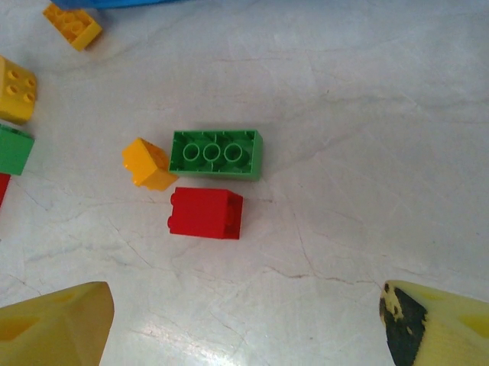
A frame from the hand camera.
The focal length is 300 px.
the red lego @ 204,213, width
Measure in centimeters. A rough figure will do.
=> approximately 3cm
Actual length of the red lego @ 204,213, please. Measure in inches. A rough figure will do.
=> approximately 2in
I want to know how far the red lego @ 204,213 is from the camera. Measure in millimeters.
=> approximately 192mm
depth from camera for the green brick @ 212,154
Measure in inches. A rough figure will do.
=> approximately 9in
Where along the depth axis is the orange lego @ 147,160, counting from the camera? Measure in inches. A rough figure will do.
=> approximately 8in
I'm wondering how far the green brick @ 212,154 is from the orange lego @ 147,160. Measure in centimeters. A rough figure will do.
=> approximately 5cm
